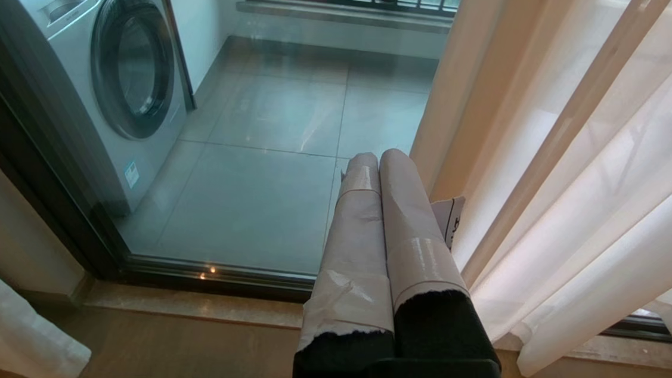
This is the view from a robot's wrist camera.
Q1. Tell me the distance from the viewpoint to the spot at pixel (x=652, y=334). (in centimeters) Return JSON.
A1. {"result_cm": 113.8}

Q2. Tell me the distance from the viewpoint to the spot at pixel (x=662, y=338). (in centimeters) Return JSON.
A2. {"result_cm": 113.3}

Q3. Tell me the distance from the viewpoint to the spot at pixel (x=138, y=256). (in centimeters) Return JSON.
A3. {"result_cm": 126.5}

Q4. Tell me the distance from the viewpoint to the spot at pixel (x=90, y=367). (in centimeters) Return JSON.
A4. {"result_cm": 105.9}

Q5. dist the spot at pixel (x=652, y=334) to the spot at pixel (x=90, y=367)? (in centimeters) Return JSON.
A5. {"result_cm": 162.5}

